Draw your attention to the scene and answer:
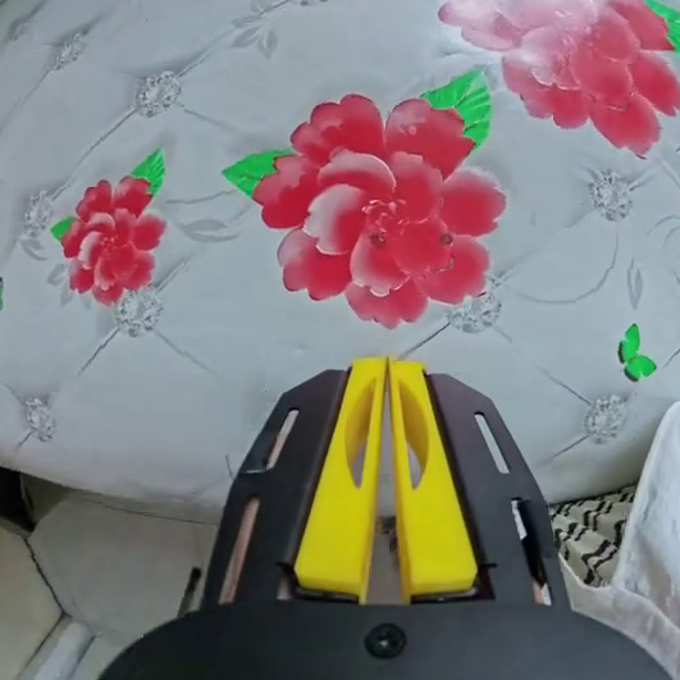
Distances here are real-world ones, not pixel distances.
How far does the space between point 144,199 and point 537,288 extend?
260 mm

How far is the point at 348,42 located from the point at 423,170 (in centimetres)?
10.5

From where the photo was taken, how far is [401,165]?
0.200 m

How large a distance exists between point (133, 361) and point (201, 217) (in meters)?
0.101

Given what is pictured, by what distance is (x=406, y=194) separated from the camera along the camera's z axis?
202mm

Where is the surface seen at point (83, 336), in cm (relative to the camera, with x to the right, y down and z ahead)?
(-17.9, -0.5, 21.8)

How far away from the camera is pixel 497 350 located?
0.206 m

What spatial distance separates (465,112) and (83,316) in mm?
284

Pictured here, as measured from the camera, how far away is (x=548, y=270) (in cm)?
20.0

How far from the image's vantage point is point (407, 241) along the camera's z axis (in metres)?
0.204

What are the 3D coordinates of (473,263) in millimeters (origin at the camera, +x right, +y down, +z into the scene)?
(79, -47, 203)

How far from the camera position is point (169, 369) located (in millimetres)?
217

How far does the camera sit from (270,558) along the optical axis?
2.47 inches

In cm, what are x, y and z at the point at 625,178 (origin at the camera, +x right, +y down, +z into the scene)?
(19.6, -11.9, 18.7)

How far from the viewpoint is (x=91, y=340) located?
0.218 m

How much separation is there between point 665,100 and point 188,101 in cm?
36.3

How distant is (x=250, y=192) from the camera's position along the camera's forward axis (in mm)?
207

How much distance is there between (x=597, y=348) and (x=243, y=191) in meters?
0.250
